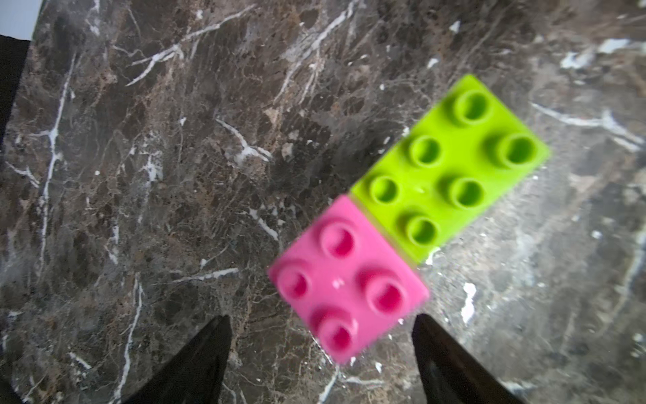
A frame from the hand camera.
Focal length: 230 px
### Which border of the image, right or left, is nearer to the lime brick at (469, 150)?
right

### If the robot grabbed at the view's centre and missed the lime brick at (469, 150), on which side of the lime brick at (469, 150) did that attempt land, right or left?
left

